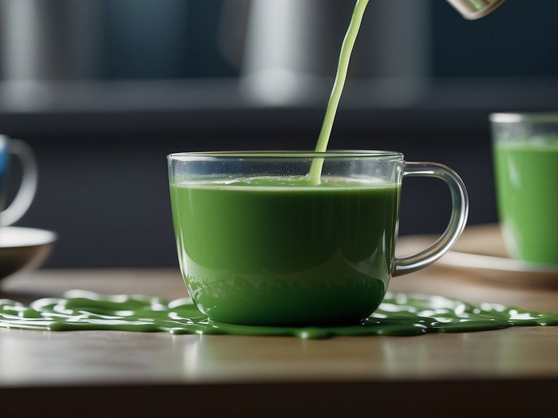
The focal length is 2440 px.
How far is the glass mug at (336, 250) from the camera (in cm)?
108.9
